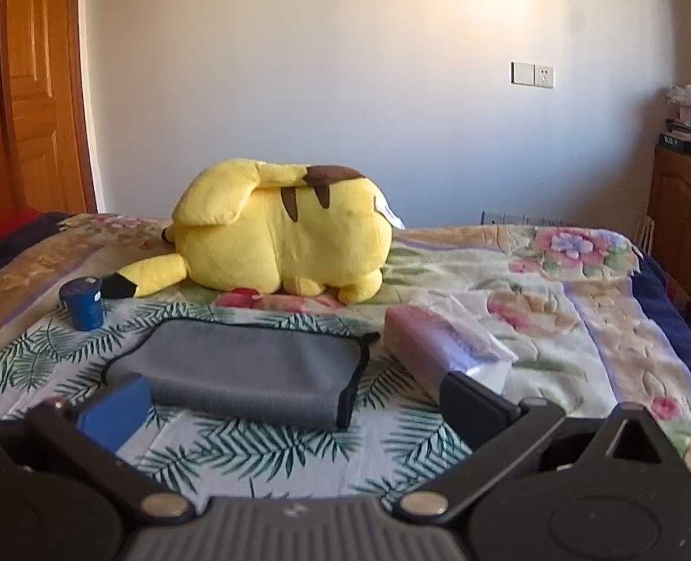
1. Estimate the distance that separates the surface at (x=362, y=65) and the surface at (x=312, y=61).
0.2 m
2. From this vantage point, how far off is the surface at (x=362, y=147)?
1.7 m
3. The surface at (x=94, y=334) to the surface at (x=362, y=147), how far?
1.3 m
4. How far off is the surface at (x=446, y=276) from whoever took this picture?
0.8 m
5. What's the as-the-crow-flies distance from the surface at (x=446, y=276) to the surface at (x=318, y=67)?
1.1 m
6. Of the surface at (x=94, y=334) and the surface at (x=318, y=67), which has the smaller depth?
the surface at (x=94, y=334)
7. How far away from the viewer does the surface at (x=256, y=56) sit?
1.6 m
8. I want to know how far the surface at (x=312, y=61) is from the camera.
1.6 m
